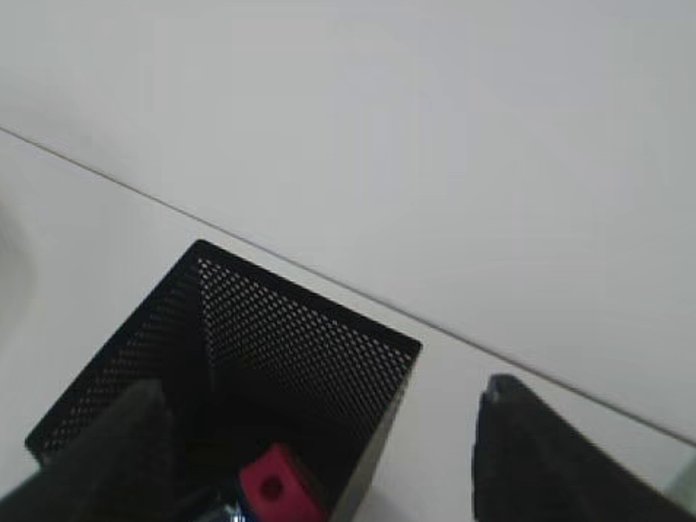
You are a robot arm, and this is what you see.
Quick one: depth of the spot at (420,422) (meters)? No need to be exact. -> 0.29
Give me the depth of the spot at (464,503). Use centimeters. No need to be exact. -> 27
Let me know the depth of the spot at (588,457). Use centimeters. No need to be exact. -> 9
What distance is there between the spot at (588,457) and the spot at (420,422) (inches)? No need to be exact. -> 8
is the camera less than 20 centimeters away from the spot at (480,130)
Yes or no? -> no
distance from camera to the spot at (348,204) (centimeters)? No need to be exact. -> 35
